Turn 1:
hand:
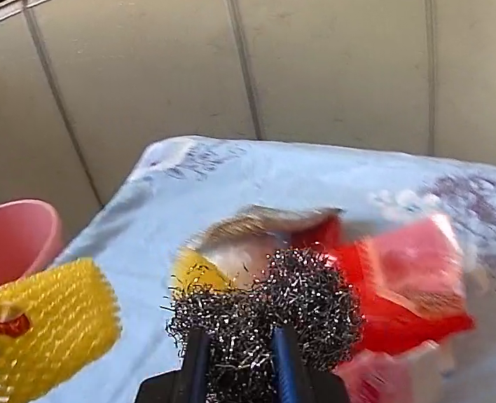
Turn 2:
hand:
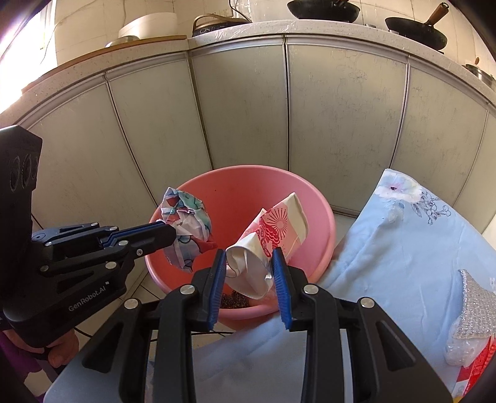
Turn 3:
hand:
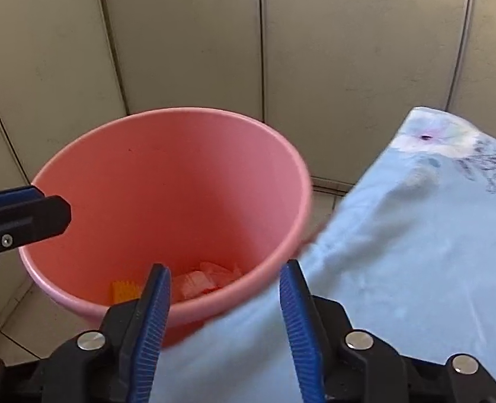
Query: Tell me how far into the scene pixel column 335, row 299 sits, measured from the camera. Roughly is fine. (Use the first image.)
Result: 14 cm
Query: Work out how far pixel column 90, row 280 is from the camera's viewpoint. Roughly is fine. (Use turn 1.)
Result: 17 cm
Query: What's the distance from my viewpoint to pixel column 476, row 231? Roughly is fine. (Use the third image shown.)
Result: 23 cm
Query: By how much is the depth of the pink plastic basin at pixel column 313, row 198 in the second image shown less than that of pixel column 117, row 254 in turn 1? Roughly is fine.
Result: 15 cm
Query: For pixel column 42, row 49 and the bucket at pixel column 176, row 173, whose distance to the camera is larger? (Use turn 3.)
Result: pixel column 42, row 49
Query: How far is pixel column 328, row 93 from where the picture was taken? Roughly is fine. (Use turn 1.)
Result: 87 cm
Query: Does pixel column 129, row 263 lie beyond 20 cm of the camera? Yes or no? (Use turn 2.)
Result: no
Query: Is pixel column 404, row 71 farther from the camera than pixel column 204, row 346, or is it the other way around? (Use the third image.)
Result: pixel column 404, row 71
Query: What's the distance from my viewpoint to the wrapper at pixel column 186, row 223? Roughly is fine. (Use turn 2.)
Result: 16 cm
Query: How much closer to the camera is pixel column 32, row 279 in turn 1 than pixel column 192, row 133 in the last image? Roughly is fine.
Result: 18 cm
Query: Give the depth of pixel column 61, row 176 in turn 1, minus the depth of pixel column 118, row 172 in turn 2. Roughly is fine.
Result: 47 cm
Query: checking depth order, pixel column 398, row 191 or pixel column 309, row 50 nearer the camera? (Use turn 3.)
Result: pixel column 398, row 191
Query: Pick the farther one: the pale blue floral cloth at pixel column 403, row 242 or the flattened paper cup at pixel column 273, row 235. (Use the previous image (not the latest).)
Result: the pale blue floral cloth
